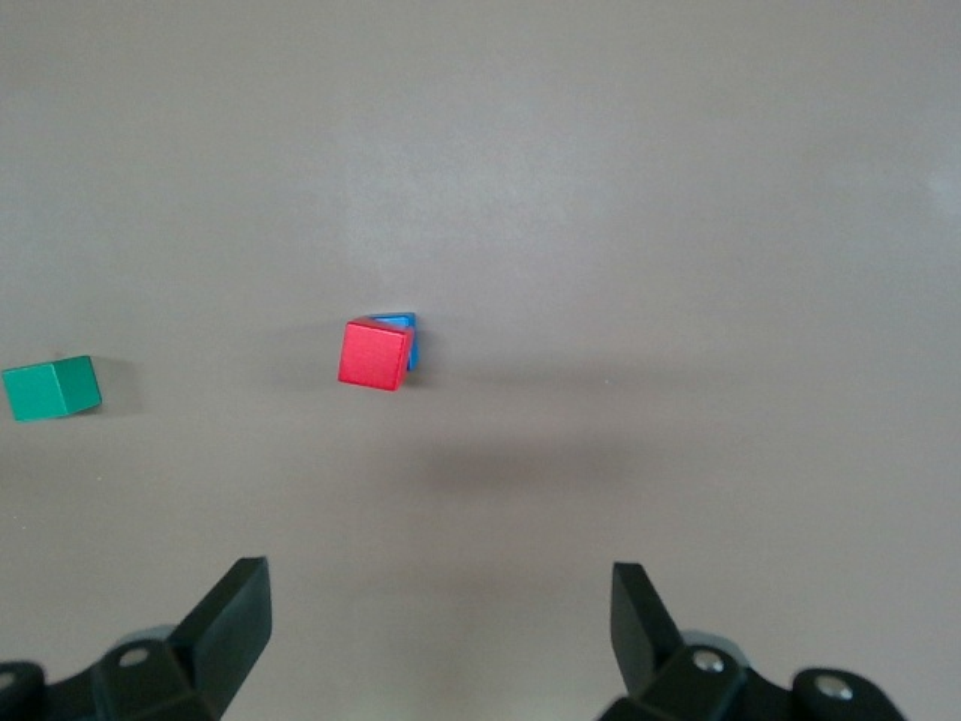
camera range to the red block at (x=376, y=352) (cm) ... 46.0
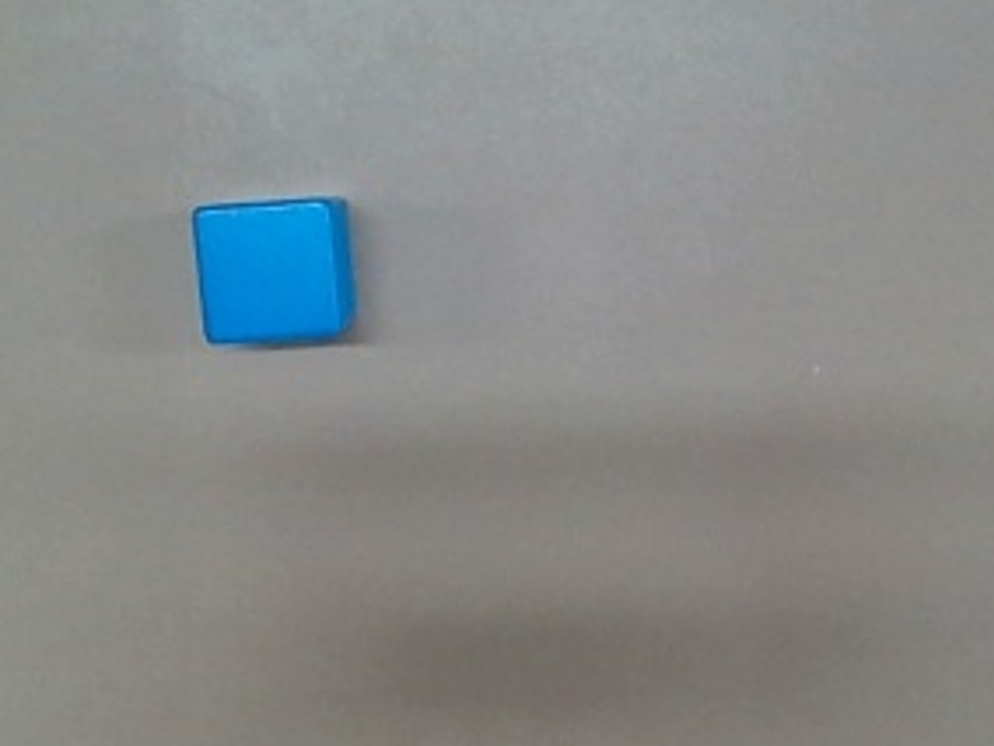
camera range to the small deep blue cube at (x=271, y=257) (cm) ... 48.7
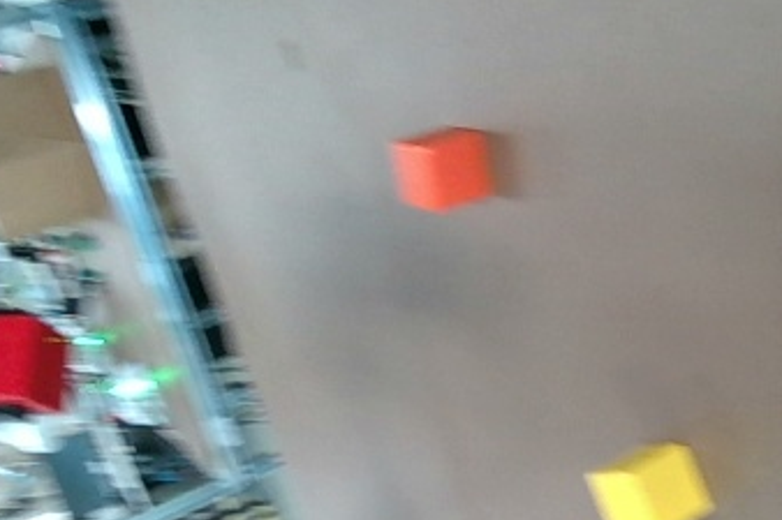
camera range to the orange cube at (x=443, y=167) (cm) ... 64.9
